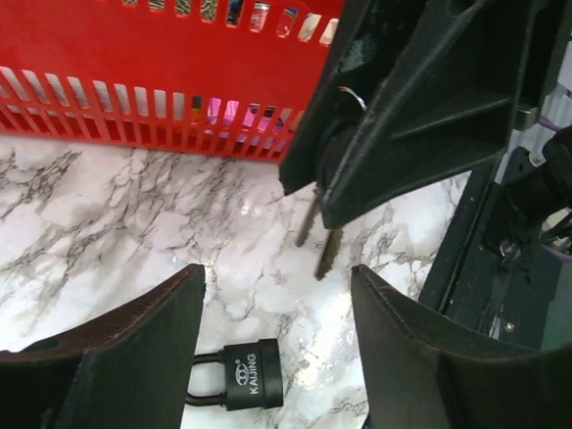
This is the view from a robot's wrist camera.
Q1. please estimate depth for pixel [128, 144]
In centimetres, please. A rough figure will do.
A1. About 39 cm.

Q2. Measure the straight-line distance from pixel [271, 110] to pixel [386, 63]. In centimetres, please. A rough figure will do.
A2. About 21 cm.

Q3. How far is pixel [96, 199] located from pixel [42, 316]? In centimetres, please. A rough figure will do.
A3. About 11 cm.

